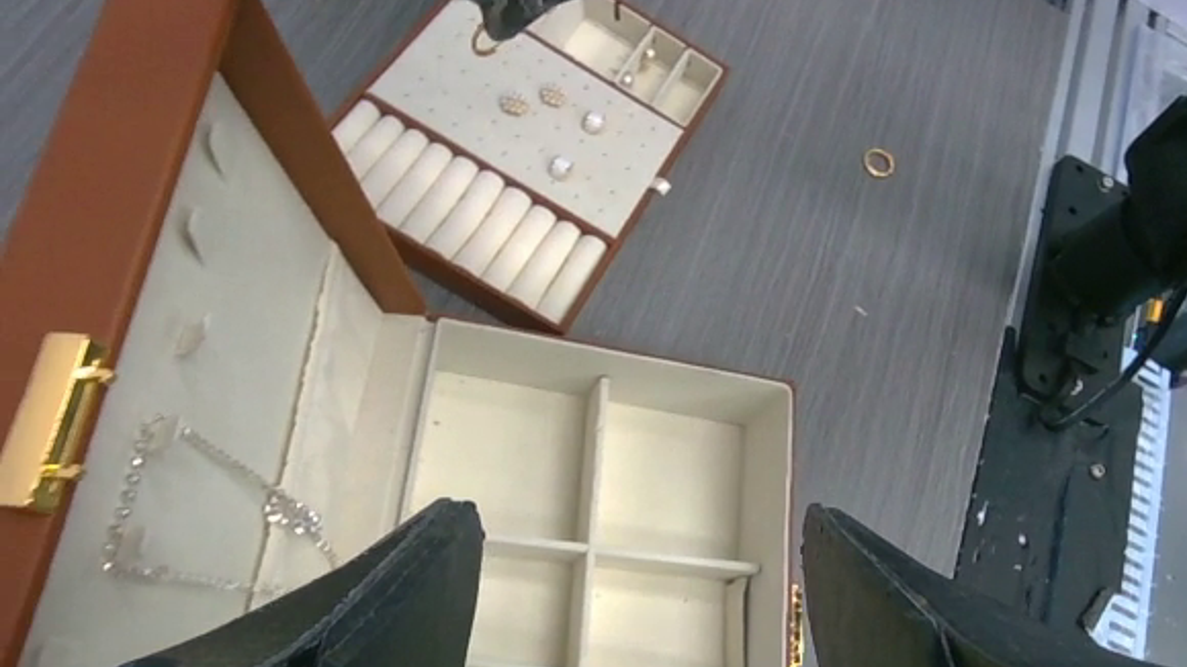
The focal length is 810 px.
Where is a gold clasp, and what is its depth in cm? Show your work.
Position in the image: (52, 420)
Edge pixels: (24, 507), (89, 337)
Size in the image = √((89 - 24)² + (507 - 337)²) = 182 px
Actual size ≈ 3.3 cm
Depth = focal length · actual size / size in the image = 810 · 3.3 / 182 = 14.7 cm
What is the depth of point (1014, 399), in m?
0.495
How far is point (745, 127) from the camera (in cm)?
50.3
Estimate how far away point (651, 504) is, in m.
0.401
